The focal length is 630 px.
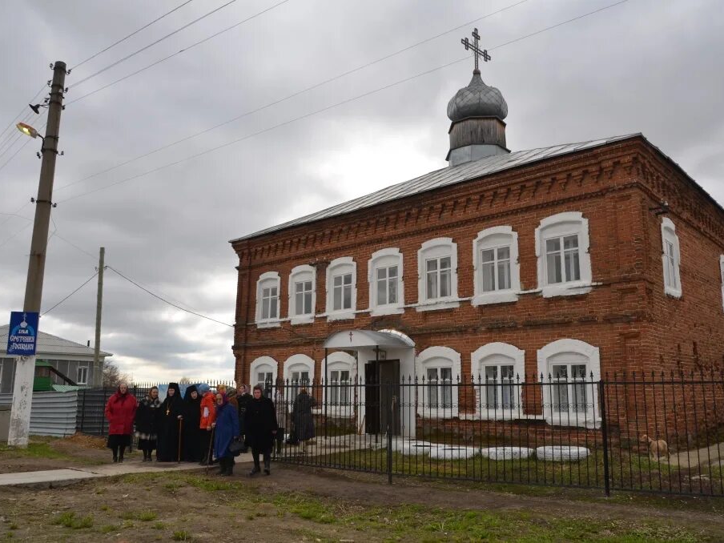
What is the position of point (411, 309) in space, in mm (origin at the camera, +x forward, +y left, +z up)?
(16907, -1327, -1023)

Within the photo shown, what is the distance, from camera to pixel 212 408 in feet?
39.9

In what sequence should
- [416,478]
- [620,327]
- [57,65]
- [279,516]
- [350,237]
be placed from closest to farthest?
[279,516] → [416,478] → [620,327] → [57,65] → [350,237]

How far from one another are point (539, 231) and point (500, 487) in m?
6.81

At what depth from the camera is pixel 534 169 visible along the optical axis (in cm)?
1457

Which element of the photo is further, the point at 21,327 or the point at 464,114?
the point at 464,114

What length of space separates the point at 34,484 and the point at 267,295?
12517 mm

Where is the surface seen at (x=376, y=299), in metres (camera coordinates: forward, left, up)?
(18.06, -0.43, -0.79)

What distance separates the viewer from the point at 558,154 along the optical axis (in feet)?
46.6

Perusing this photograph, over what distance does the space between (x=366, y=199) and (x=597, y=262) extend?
9074 millimetres

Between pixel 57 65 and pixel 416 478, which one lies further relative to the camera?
pixel 57 65

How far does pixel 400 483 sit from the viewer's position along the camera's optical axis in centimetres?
1021

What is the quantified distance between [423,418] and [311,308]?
5.65 meters

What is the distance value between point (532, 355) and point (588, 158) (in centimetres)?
457

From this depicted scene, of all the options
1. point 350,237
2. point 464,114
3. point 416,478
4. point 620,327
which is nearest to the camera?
point 416,478

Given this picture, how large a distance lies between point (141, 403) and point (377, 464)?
196 inches

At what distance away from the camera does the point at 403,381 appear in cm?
1638

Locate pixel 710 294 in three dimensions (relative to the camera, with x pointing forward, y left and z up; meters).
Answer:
(16.54, -9.30, -0.61)

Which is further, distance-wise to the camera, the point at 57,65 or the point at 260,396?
the point at 57,65

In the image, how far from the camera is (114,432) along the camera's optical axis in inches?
487

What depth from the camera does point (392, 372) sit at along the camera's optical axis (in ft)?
56.6

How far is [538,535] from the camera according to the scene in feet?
22.0

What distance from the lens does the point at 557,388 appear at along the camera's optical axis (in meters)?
13.7
